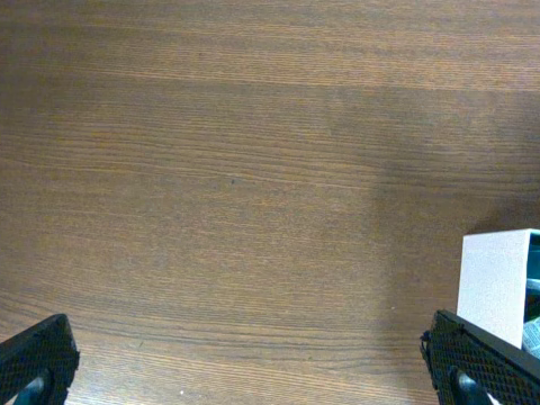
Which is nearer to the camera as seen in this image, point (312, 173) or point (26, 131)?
point (312, 173)

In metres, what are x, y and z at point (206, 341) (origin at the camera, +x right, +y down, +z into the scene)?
(-0.061, 0.133, 0.346)

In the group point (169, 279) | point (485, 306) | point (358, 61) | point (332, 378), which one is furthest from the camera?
point (358, 61)

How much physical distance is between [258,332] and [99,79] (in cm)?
31.9

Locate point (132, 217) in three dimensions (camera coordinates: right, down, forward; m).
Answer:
(-0.142, 0.016, 0.369)

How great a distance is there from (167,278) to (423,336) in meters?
0.241

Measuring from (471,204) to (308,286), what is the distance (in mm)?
172

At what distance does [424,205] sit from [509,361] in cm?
30.4

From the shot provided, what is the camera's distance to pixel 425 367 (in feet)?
1.087

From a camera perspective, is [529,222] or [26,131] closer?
[529,222]

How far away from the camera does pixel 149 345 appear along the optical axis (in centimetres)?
34.8

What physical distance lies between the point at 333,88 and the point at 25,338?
0.356 metres

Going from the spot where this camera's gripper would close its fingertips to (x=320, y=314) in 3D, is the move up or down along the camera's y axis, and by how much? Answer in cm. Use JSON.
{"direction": "down", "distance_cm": 7.1}

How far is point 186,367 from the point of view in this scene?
0.343 m

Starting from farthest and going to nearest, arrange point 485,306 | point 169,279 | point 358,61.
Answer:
point 358,61 > point 169,279 > point 485,306

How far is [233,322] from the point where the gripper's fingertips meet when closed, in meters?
0.266

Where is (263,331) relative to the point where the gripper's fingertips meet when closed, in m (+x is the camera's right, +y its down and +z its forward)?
(-0.001, 0.088, 0.249)

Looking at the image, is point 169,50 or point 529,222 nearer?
point 529,222

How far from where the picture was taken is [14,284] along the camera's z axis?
0.365m

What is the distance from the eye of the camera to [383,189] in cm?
35.8

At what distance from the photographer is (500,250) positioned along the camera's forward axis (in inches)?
11.03

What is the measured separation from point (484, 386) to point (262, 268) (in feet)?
0.934

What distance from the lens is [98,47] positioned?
0.403 metres

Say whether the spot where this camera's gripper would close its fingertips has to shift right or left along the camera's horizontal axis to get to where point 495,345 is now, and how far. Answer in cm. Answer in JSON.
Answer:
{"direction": "right", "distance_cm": 5.0}

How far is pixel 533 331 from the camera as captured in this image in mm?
302

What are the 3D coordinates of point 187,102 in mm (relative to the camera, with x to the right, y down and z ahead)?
(-88, -106, 385)

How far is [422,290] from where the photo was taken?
1.121 feet
